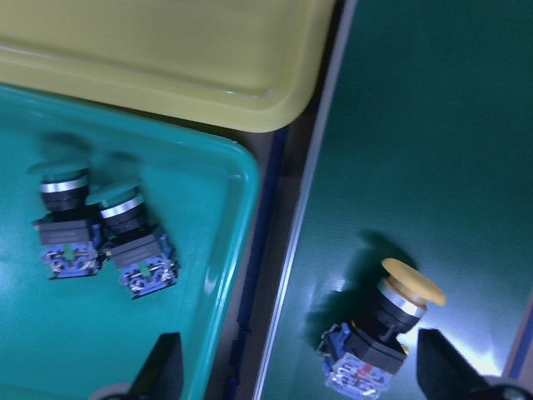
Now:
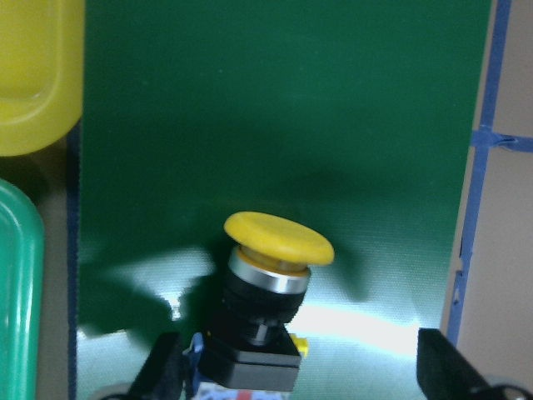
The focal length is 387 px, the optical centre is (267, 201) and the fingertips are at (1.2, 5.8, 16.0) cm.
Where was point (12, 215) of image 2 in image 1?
[245, 173]
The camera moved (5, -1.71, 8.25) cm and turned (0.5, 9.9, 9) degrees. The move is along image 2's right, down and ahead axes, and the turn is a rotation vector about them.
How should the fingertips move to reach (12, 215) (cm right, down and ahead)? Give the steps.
Match in image 1: (245, 173)
Lens distortion: small
Corrected for the turn = (245, 173) rotated by (-0.5, -9.9, -9) degrees = (173, 185)
Parallax in x = 173 − 12 = 161 px
Pixels from centre = 173 − 267 = -94 px
Depth = (focal length × move right − pixels from centre × move ahead) ÷ parallax = (387 × 5 − (-94) × 8.25) ÷ 161 = (1935 − (-775.5)) ÷ 161 = 2710.5 ÷ 161 = 16.8 cm
Right of the camera = (x − centre x) × depth ÷ focal length = (12 − 267) × 16.8 ÷ 387 = -11.1 cm
Down from the camera = (y − centre y) × depth ÷ focal length = (215 − 201) × 16.8 ÷ 387 = 0.6 cm
Offset = (right, down, depth) − fingertips = (-11.1, 0.6, 16.8) − (1.2, 5.8, 16.0) = (-12.3, -5.2, 0.8) cm
If I closed now, would that point be between the fingertips? no
